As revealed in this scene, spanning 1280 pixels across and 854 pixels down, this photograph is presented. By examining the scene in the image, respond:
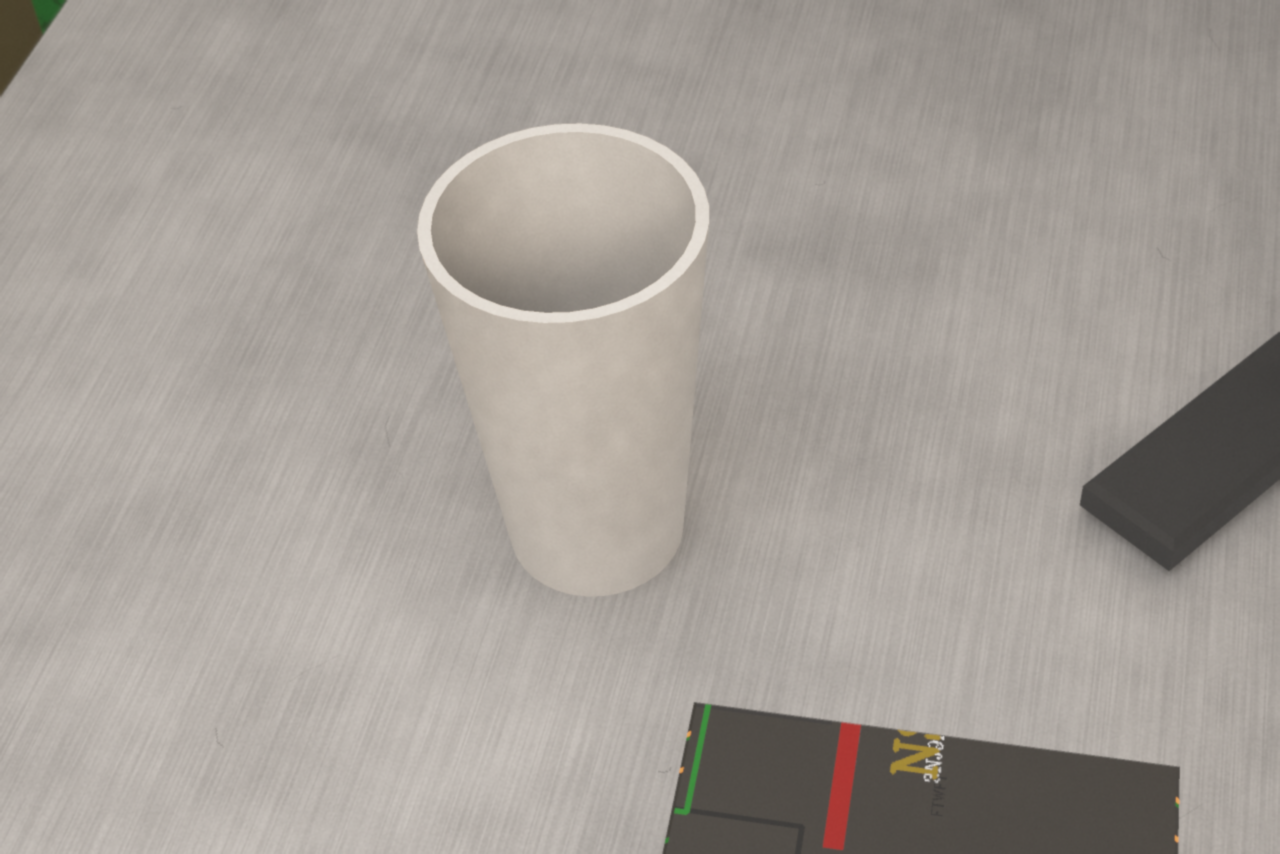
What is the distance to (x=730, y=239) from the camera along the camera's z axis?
1.990ft

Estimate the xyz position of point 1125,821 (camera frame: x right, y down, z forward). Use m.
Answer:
(0.097, 0.078, 0.398)

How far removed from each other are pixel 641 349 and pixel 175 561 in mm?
162

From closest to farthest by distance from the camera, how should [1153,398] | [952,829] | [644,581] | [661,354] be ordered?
[952,829], [661,354], [644,581], [1153,398]

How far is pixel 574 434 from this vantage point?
46.3cm

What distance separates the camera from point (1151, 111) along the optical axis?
2.085 feet

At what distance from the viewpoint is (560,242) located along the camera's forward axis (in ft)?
1.621

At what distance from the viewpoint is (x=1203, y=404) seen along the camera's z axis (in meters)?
0.537

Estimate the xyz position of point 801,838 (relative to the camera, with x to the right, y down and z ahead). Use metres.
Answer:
(0.032, 0.082, 0.400)

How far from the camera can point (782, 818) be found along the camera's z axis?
0.403 meters

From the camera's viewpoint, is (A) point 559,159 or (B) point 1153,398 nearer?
(A) point 559,159

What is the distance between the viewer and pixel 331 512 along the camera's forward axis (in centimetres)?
54.3

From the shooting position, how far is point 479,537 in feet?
1.755

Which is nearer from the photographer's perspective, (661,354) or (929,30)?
(661,354)

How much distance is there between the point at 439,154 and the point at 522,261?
0.157 metres

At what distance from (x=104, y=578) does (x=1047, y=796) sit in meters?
0.261

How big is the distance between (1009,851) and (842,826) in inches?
1.30
